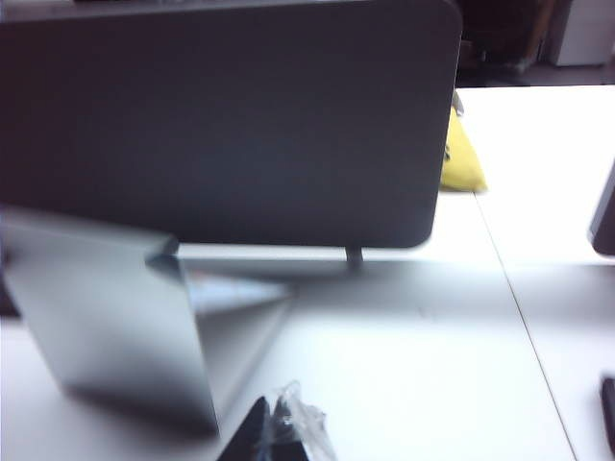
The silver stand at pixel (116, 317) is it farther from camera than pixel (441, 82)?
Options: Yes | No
No
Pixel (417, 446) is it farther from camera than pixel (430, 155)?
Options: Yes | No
No
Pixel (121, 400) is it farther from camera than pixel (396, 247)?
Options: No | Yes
No
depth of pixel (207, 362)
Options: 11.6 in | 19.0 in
19.0 in
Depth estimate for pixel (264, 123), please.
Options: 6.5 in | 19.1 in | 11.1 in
19.1 in
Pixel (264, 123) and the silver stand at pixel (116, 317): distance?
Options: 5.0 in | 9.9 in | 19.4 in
9.9 in
